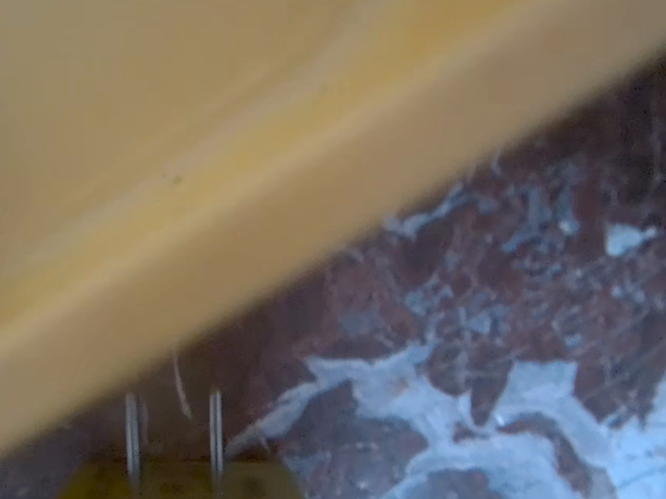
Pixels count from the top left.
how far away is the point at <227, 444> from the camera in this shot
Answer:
I'd say 0.093 meters.
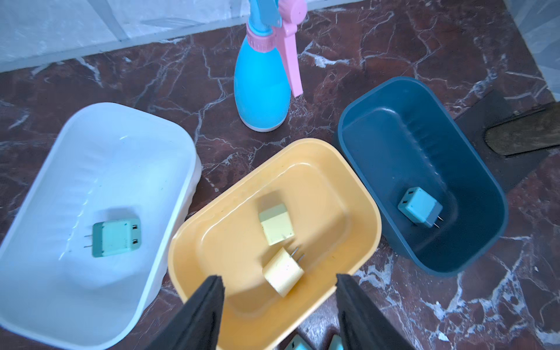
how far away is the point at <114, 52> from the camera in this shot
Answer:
I'd say 0.327 meters.
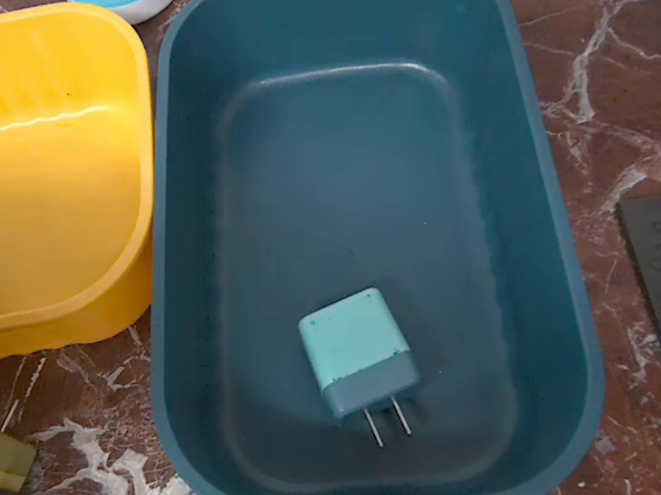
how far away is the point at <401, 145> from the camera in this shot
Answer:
I'd say 0.338 meters.
